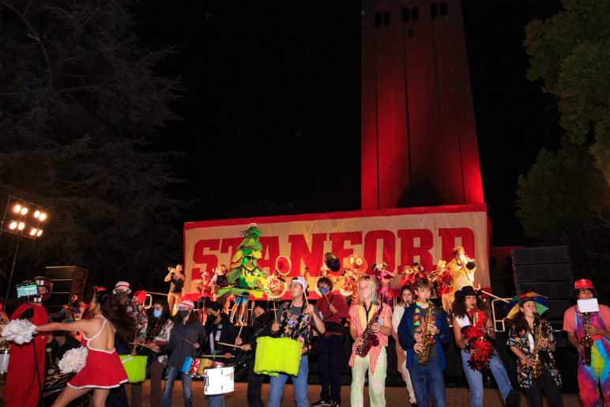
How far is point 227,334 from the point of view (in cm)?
641

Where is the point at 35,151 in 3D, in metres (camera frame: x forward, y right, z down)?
(16.90, -8.77, -1.72)

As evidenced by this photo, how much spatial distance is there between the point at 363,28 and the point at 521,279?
1081 inches

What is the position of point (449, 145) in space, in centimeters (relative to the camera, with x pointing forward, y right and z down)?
(2823, 850, -336)

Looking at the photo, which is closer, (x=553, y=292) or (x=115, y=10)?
(x=553, y=292)

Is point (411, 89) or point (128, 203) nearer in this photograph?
point (128, 203)

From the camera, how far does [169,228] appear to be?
884 inches

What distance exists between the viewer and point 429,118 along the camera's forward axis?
2906cm

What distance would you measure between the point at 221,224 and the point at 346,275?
245 inches

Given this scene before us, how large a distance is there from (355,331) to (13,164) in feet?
49.4

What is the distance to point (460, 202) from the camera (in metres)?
26.6

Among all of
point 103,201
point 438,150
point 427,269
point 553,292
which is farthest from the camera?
point 438,150

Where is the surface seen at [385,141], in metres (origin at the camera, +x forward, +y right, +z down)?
(29.84, 4.95, -3.81)

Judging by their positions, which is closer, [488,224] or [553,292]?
[553,292]

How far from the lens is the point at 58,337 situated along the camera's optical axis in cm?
849

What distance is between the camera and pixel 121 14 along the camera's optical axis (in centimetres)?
2003

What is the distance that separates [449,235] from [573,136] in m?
5.50

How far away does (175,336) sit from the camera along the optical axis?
23.3 feet

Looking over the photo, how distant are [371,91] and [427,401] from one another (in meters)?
27.6

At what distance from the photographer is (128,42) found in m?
20.2

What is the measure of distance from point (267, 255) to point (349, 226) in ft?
8.82

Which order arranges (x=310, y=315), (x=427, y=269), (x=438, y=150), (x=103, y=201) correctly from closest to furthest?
(x=310, y=315)
(x=427, y=269)
(x=103, y=201)
(x=438, y=150)

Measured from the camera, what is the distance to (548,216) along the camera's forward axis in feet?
67.8
